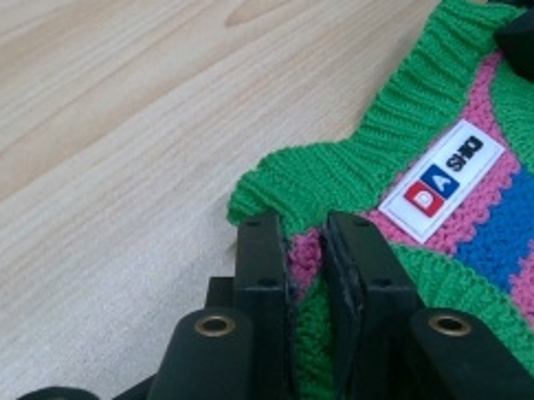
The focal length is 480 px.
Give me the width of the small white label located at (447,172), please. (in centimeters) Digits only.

1.5

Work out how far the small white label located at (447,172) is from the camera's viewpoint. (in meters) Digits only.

0.116

